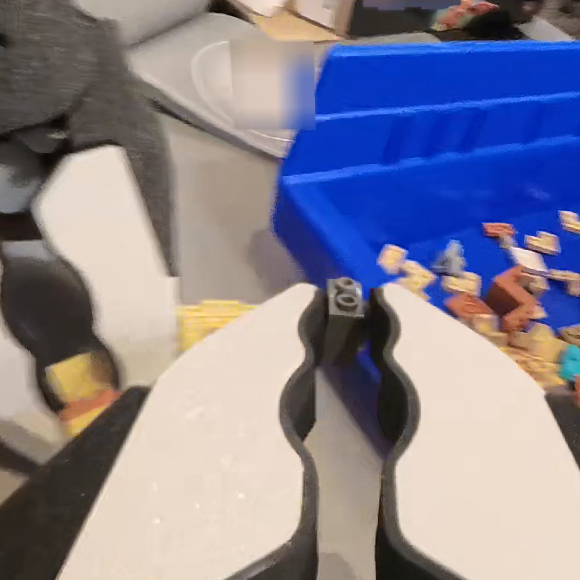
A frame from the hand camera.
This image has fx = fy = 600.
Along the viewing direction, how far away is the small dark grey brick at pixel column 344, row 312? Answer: 13 cm
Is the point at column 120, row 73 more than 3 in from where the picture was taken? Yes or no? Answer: Yes
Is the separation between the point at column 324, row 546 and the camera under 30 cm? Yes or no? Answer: Yes
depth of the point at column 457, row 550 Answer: 7 cm
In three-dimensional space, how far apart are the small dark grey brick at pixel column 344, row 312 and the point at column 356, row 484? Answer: 10 cm
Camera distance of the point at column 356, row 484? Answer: 21 cm
